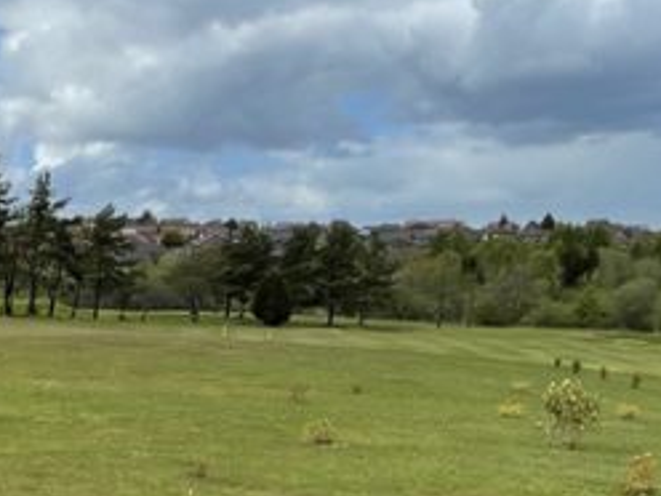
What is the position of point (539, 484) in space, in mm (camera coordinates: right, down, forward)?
(2386, 2804, 14760)

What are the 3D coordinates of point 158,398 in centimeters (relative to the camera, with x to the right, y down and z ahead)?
(-330, 283, 2250)

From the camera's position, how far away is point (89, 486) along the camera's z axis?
493 inches

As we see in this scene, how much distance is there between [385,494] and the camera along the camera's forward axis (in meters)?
13.3

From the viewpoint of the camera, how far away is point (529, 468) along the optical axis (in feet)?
53.1

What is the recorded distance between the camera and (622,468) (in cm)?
1673

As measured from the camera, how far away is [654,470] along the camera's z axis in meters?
15.1

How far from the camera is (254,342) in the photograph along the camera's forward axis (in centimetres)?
4695

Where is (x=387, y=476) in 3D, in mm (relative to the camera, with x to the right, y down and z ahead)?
(618, 2740, 14701)

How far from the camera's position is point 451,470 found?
1546cm

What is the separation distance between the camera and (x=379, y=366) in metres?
35.8

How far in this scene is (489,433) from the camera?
20384mm
